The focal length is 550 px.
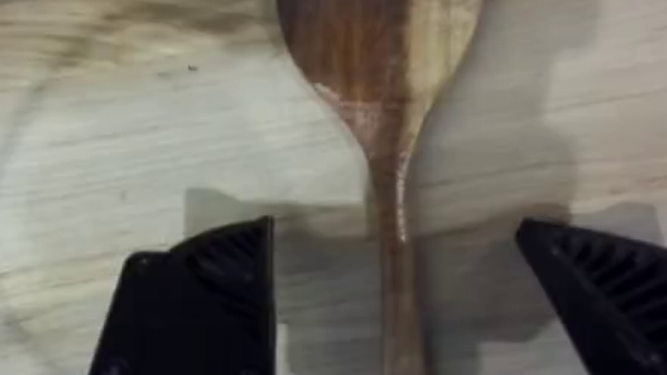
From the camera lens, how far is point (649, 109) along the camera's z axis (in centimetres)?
21.1

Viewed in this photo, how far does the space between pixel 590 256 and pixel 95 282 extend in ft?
0.59

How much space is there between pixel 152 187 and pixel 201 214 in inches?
0.86

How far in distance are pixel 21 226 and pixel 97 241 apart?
0.104 feet

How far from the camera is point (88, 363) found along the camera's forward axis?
0.22m

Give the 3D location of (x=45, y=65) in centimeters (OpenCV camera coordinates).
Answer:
(-11.2, -4.7, 20.3)

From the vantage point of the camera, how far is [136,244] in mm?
213

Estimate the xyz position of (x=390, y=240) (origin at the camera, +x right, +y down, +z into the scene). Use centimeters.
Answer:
(2.1, 2.0, 21.0)

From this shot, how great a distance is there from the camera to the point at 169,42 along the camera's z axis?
0.666 ft

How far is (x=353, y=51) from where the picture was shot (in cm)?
19.6

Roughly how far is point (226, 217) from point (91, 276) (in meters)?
0.06

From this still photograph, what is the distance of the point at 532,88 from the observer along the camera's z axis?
20.9 cm

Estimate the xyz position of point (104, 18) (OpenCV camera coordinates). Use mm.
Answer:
(-87, -64, 201)

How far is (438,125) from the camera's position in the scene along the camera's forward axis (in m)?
0.21

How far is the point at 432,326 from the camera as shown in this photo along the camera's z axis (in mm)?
221

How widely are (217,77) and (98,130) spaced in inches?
2.03

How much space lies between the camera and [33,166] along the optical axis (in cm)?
20.8

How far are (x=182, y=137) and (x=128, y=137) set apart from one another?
2.2 centimetres
